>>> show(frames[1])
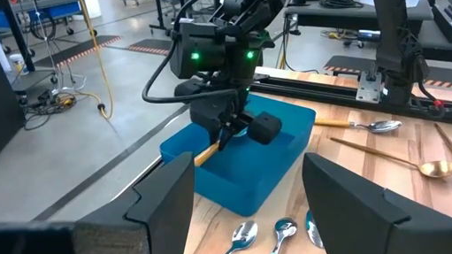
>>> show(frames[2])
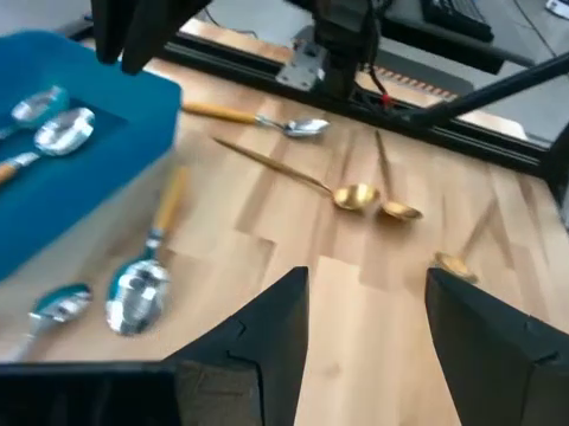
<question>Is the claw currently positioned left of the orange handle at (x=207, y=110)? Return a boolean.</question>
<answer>False</answer>
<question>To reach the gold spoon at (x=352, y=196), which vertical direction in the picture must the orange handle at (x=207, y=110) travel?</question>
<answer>down</answer>
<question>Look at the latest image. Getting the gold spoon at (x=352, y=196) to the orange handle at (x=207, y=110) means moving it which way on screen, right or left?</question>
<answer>left</answer>
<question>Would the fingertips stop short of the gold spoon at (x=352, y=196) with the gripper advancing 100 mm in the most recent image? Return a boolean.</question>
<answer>True</answer>
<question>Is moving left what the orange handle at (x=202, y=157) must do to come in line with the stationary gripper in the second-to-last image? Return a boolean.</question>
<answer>False</answer>
